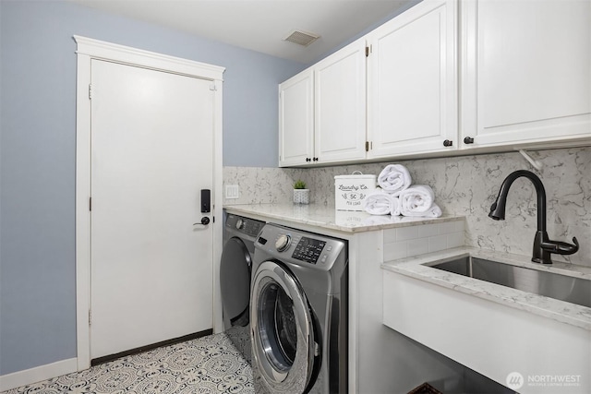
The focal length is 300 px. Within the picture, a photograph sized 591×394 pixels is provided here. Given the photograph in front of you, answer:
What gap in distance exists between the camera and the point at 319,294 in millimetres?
1288

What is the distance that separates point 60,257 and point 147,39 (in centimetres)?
166

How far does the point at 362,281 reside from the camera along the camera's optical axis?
129 cm

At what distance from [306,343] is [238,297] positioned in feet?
2.93

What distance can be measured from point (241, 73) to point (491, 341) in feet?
8.30

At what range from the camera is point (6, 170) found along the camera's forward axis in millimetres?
1816

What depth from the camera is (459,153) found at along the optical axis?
164 cm

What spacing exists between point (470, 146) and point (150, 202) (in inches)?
82.0

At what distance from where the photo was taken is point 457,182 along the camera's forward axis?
5.75 feet

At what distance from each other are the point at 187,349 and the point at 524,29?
2677mm

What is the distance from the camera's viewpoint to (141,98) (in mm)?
2209

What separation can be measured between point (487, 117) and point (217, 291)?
222 cm

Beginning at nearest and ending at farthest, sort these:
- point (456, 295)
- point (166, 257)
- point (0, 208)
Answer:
point (456, 295) < point (0, 208) < point (166, 257)

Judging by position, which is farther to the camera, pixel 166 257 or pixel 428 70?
pixel 166 257

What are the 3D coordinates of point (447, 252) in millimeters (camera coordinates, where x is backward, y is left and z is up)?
(-1561, -785, -286)

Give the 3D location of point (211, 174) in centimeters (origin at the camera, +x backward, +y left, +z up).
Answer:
(-249, 70, 18)

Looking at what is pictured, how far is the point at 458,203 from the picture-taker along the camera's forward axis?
175 centimetres

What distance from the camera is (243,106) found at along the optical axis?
265 cm

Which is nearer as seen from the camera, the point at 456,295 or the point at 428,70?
the point at 456,295

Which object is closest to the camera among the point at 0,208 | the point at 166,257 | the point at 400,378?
the point at 400,378

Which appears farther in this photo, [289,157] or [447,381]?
[289,157]

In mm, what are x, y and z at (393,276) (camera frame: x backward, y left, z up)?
(-1326, -432, -349)

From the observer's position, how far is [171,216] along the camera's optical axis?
232 cm
